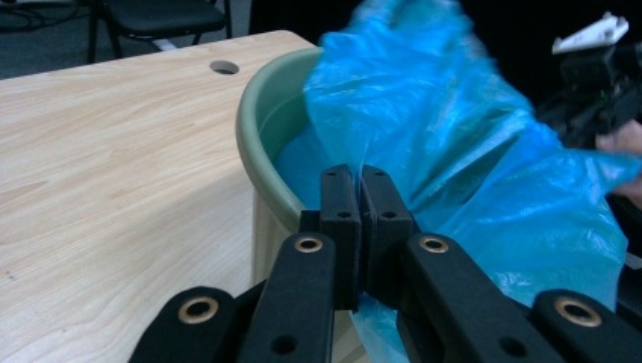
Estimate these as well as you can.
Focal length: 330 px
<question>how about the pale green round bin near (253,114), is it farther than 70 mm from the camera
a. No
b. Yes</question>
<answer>b.</answer>
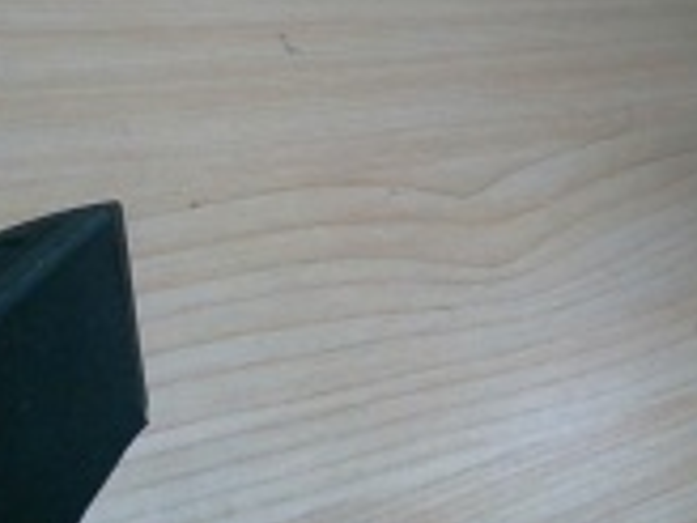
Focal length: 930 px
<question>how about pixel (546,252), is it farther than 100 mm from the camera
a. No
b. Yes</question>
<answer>b.</answer>
